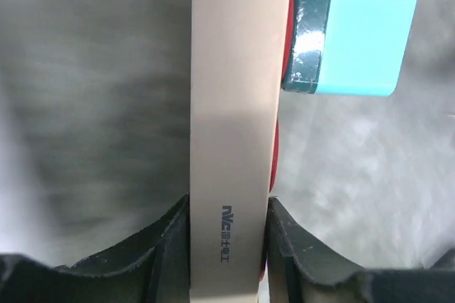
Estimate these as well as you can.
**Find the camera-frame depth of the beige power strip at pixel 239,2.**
92 millimetres

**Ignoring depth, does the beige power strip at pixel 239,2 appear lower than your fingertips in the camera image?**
no

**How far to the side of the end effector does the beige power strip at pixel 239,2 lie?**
right: 4 millimetres

